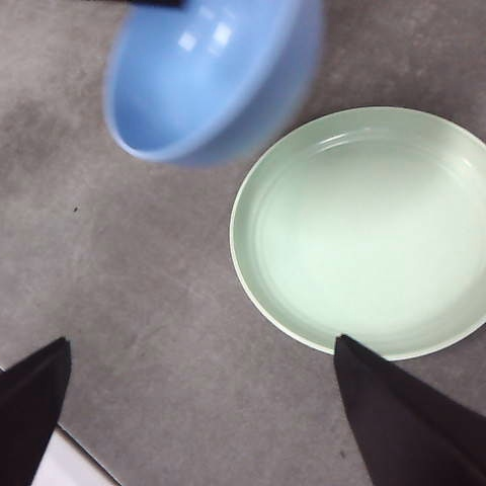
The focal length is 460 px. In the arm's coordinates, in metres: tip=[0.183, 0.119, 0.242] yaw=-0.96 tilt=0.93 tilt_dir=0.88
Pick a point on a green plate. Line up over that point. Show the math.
Green plate: at (375, 218)
Where the gripper would land: (311, 440)
Gap right in the image ≈ 0.067 m
Gap up in the image ≈ 0.153 m
Image right, in the arm's axes = (cos(yaw), sin(yaw)) = (cos(-0.96), sin(-0.96)) = (0.574, -0.819)
Image up, in the arm's axes = (-sin(yaw), cos(yaw)) = (0.819, 0.574)
Move = gap right × image right + gap up × image up = 0.067 × (0.574, -0.819) + 0.153 × (0.819, 0.574) = (0.164, 0.033) m
Goal = tip + move = (0.183, 0.119) + (0.164, 0.033) = (0.347, 0.152) m
Distance to move = √(0.164² + 0.033²) = 0.167 m
Lined up to begin with (within 0.02 m)? 0.167 ≥ 0.02, so no
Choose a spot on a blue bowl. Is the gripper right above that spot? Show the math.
Blue bowl: at (209, 76)
Where the gripper would land: (311, 440)
Gap right in the image ≈ -0.032 m
Gap up in the image ≈ 0.228 m
Image right, in the arm's axes = (cos(yaw), sin(yaw)) = (cos(-0.96), sin(-0.96)) = (0.574, -0.819)
Image up, in the arm's axes = (-sin(yaw), cos(yaw)) = (0.819, 0.574)
Move = gap right × image right + gap up × image up = -0.032 × (0.574, -0.819) + 0.228 × (0.819, 0.574) = (0.168, 0.157) m
Goal = tip + move = (0.183, 0.119) + (0.168, 0.157) = (0.351, 0.276) m
Distance to move = √(0.168² + 0.157²) = 0.230 m
Lined up (within 0.02 m)? 0.230 ≥ 0.02, so no
